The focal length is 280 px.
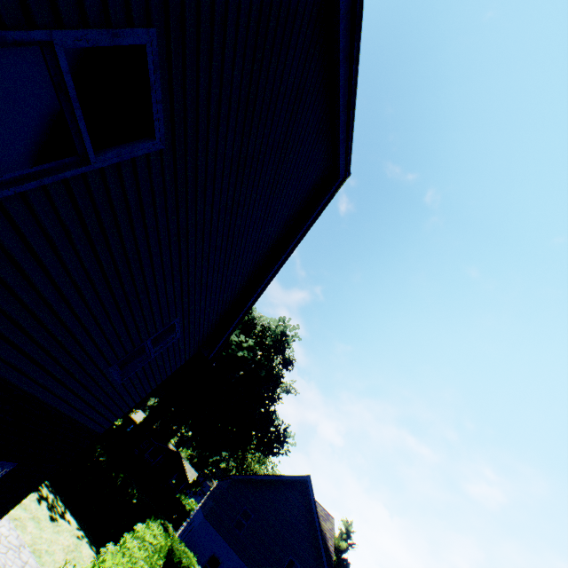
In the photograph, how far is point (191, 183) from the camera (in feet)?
12.6

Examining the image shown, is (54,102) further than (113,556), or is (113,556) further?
(54,102)

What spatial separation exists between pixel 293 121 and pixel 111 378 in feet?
19.5

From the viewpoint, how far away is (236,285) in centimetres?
785

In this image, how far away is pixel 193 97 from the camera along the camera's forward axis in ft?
9.87

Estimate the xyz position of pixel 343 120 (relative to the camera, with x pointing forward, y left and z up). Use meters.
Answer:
(5.25, -1.09, 3.03)

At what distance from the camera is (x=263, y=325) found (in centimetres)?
4447

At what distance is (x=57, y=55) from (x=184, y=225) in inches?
96.5

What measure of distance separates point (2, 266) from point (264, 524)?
2873 centimetres

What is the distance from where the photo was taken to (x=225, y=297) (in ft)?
25.7

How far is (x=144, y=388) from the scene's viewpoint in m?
7.50

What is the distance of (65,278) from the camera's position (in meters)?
3.24

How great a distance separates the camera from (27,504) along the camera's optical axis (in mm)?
10953

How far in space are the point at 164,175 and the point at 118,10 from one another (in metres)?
1.51

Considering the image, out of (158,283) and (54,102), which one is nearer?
(158,283)

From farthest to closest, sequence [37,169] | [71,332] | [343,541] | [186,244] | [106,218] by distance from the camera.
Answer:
[343,541]
[186,244]
[71,332]
[106,218]
[37,169]

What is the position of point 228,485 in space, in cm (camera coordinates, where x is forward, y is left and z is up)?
(2414, 471, -1716)

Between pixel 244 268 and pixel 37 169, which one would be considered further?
pixel 244 268

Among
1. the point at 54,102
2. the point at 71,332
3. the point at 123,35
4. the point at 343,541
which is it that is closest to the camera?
the point at 123,35

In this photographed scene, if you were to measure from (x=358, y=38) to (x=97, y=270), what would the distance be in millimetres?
4543

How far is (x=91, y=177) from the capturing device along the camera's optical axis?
2717mm

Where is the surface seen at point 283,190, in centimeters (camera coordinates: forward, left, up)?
(622, 1, 205)

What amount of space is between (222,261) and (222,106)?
10.7 feet
